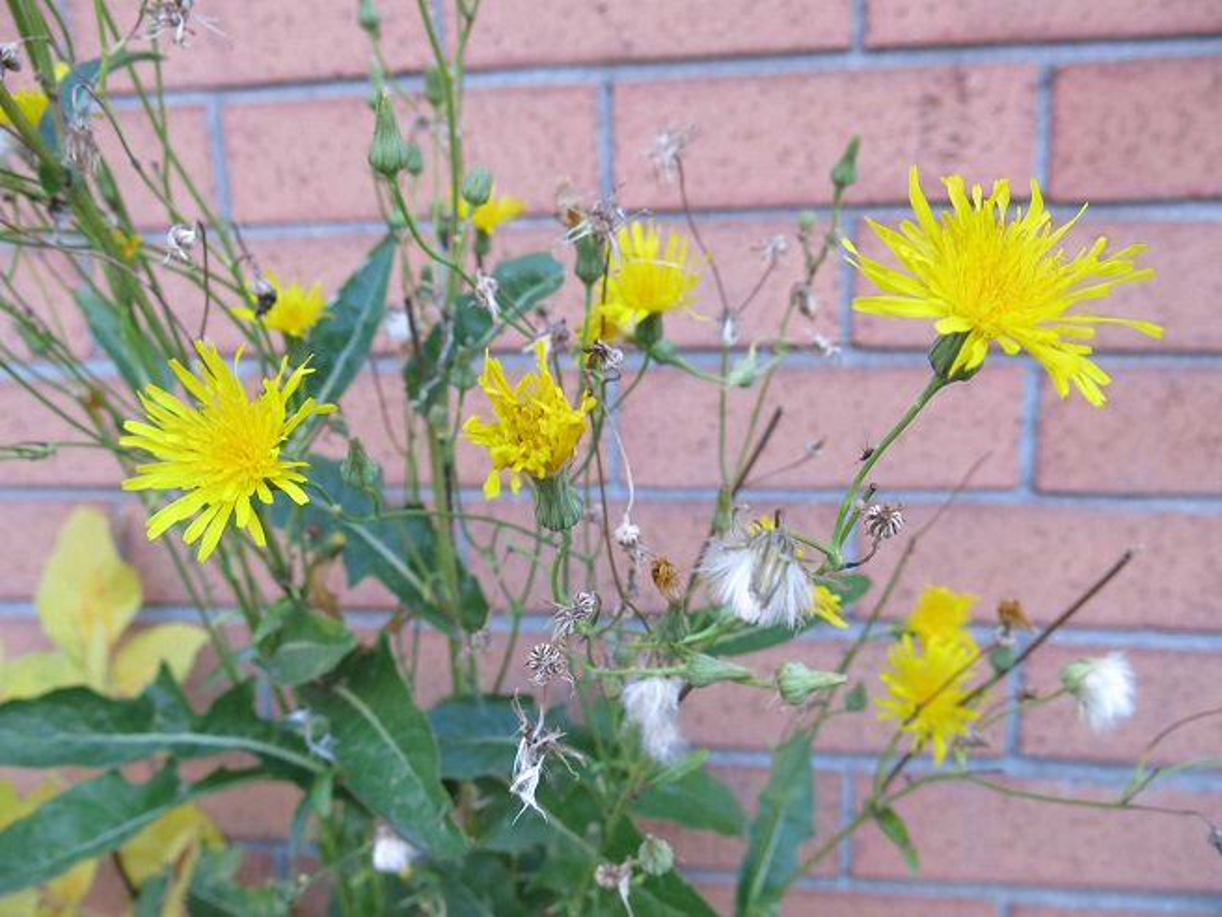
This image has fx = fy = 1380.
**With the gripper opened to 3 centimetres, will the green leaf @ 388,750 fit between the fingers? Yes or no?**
yes

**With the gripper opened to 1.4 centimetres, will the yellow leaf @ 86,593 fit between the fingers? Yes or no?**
no

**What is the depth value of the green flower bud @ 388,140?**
Approximately 0.243 metres.

